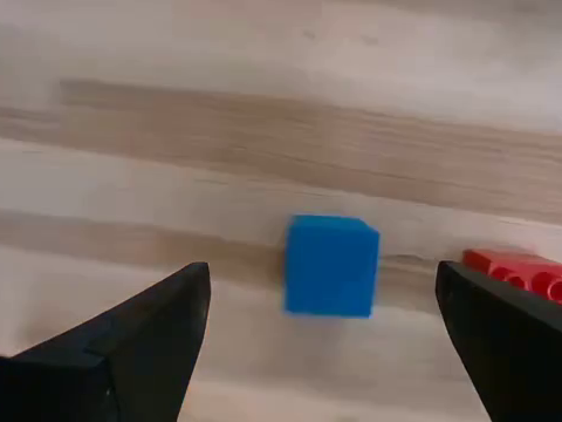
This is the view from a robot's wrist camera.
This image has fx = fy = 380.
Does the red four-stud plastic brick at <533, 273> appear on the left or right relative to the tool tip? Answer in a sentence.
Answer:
For alignment with the red four-stud plastic brick at <533, 273>, the direction of travel is right.
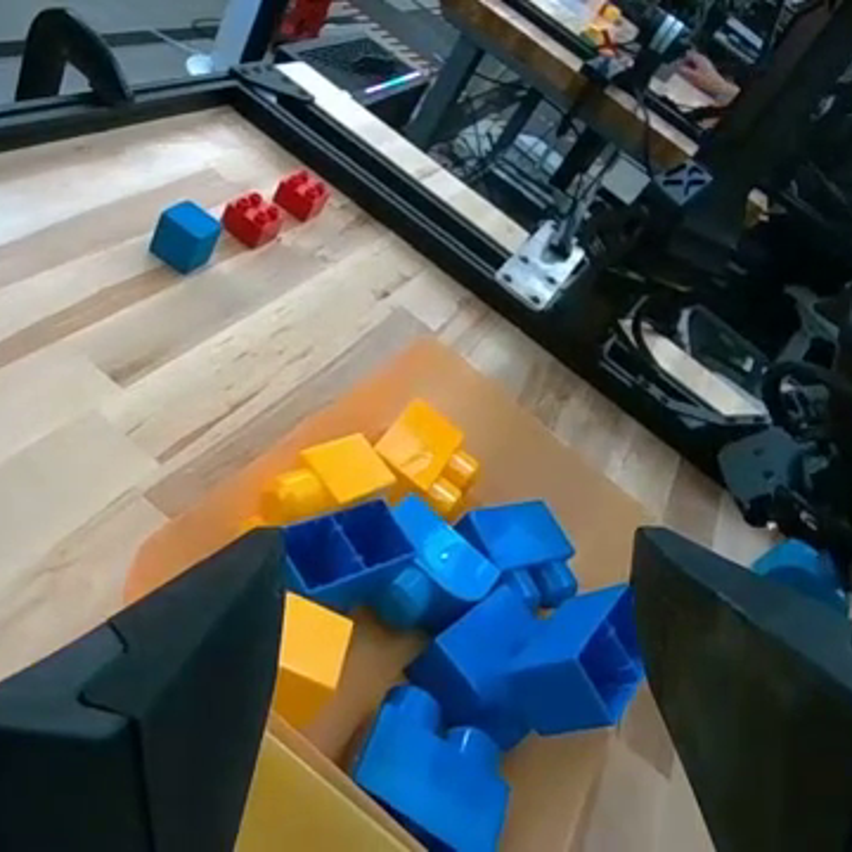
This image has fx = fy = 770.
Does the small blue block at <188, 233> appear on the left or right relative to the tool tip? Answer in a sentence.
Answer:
For alignment with the small blue block at <188, 233>, the direction of travel is left.
